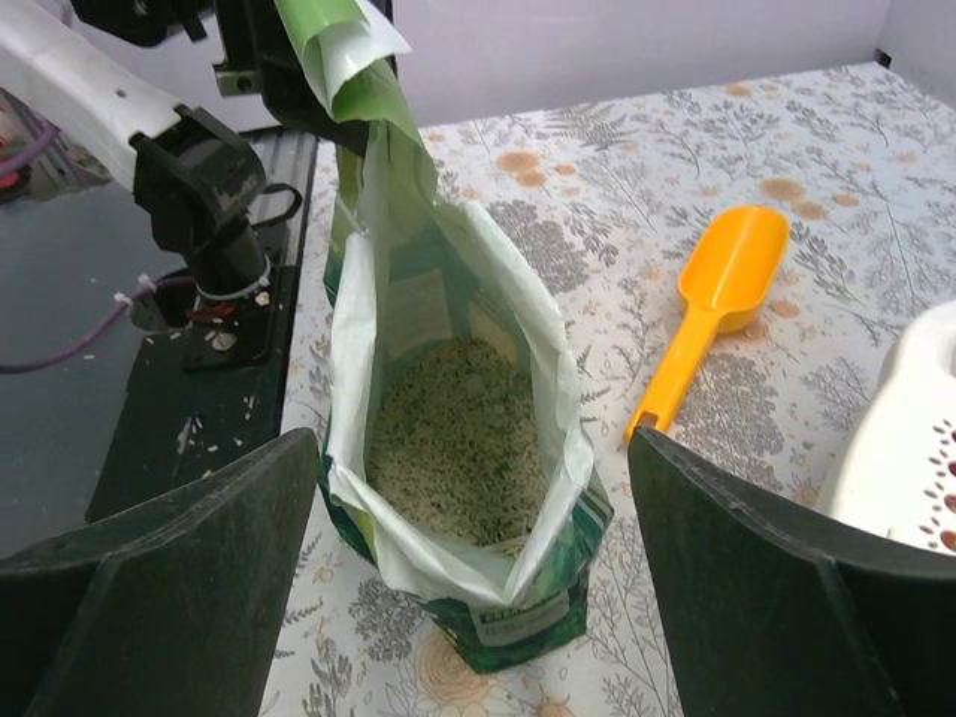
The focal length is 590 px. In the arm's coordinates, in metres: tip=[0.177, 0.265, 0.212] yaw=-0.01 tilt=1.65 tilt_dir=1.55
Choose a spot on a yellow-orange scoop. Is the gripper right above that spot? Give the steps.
Yellow-orange scoop: pixel (725, 283)
Spot straight below the gripper: (503, 648)
Gap right in the image ≈ 0.161 m
Gap up in the image ≈ 0.235 m
Image right, in the arm's axes = (cos(yaw), sin(yaw)) = (cos(-0.01), sin(-0.01)) = (1.000, -0.010)
Image up, in the arm's axes = (-sin(yaw), cos(yaw)) = (0.010, 1.000)
Move = gap right × image right + gap up × image up = 0.161 × (1.000, -0.010) + 0.235 × (0.010, 1.000) = (0.163, 0.233) m
Target = tip + move = (0.177, 0.265) + (0.163, 0.233) = (0.340, 0.498) m
Distance to move = √(0.163² + 0.233²) = 0.284 m
Lined up (within 0.02 m)? 0.284 ≥ 0.02, so no
